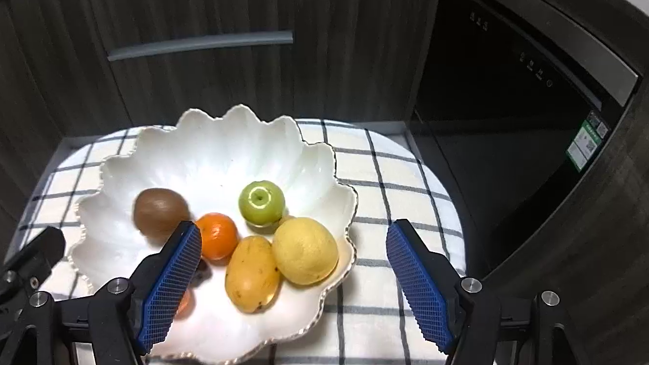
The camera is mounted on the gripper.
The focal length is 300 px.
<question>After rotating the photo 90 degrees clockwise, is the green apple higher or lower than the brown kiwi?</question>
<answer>lower</answer>
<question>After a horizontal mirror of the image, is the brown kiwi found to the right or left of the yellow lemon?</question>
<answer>right</answer>
